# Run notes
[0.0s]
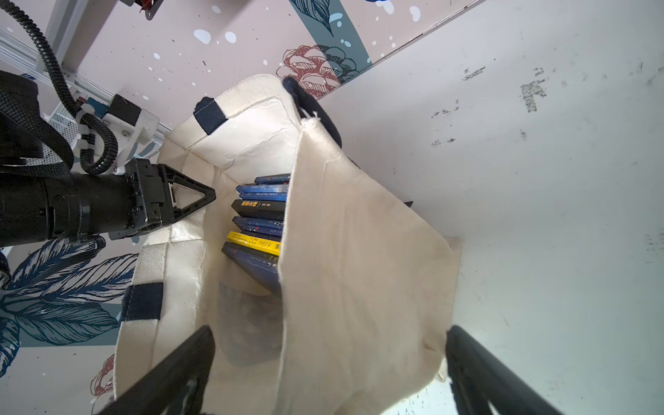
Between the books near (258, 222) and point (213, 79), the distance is 20 inches.
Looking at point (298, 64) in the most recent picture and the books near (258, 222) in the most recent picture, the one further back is point (298, 64) in the most recent picture.
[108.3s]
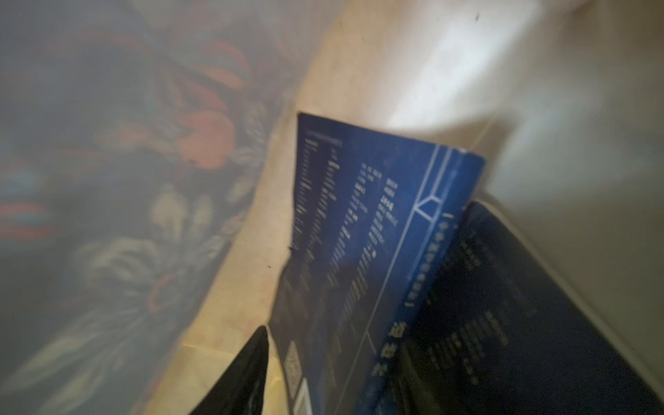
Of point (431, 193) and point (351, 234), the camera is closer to point (431, 193).
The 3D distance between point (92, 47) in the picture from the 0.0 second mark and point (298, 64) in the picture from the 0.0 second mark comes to 19 inches.
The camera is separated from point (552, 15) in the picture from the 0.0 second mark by 13 inches.
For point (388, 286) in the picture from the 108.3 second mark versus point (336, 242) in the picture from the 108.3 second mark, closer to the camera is point (388, 286) in the picture from the 108.3 second mark.
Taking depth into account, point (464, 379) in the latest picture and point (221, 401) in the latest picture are 3 inches apart.
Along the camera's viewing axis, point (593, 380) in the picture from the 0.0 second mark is 8 inches out.
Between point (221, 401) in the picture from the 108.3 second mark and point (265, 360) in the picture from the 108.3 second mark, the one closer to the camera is point (221, 401) in the picture from the 108.3 second mark.
